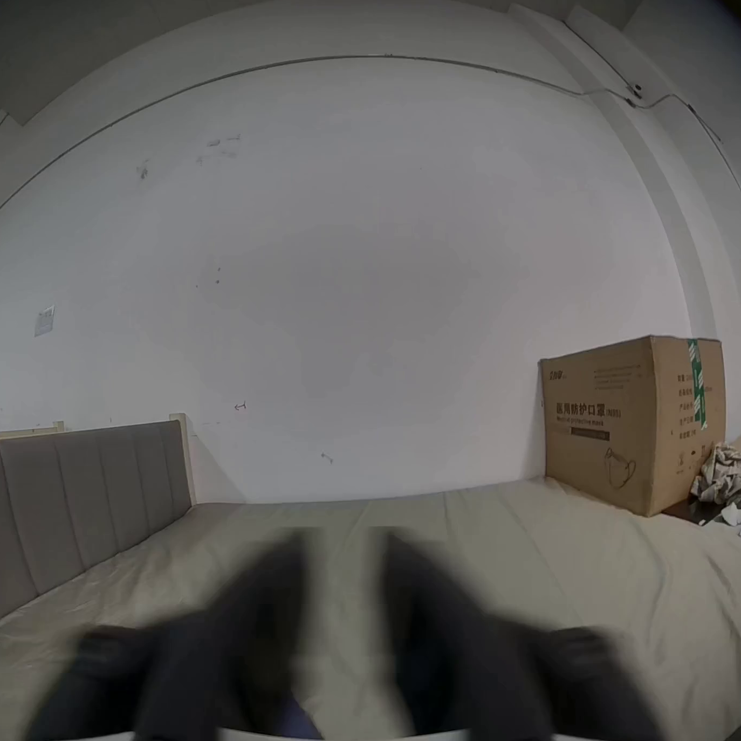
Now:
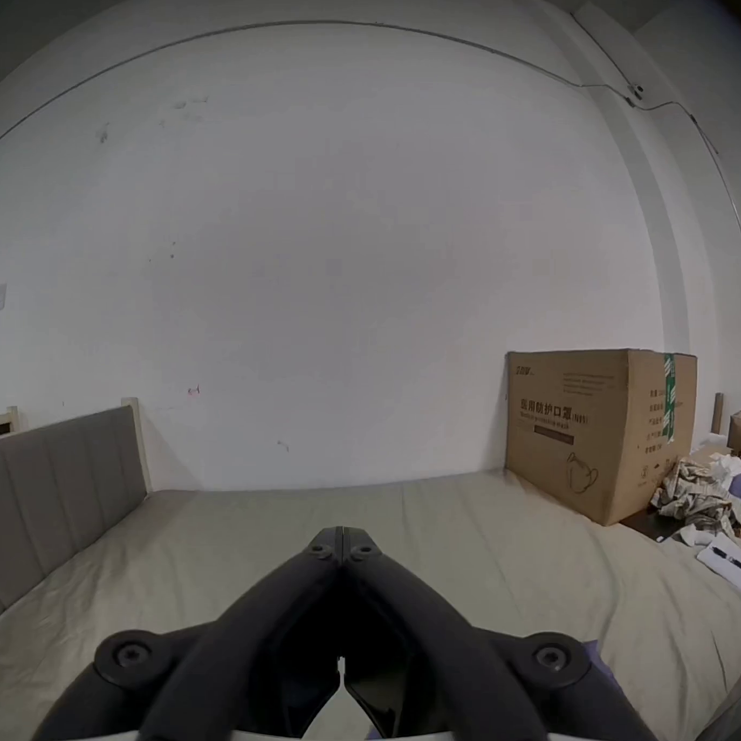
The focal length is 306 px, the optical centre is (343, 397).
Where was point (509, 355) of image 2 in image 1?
[542, 363]
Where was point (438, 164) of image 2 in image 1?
[459, 186]
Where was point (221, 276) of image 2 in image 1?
[265, 300]
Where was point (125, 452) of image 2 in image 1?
[172, 463]
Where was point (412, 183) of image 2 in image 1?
[436, 205]
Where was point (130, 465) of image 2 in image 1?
[177, 476]
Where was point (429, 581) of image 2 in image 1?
[473, 572]
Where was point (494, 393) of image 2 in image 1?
[530, 401]
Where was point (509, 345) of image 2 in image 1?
[540, 354]
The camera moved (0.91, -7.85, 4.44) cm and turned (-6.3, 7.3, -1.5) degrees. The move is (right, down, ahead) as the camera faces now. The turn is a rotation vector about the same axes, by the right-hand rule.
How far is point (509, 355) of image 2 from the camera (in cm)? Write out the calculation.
Match in image 1: (542, 363)
Lens distortion: too large to triangulate
Estimated depth ≈ 114.7 cm
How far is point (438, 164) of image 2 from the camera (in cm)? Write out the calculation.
Match in image 1: (459, 186)
Lens distortion: too large to triangulate
Estimated depth ≈ 105.4 cm
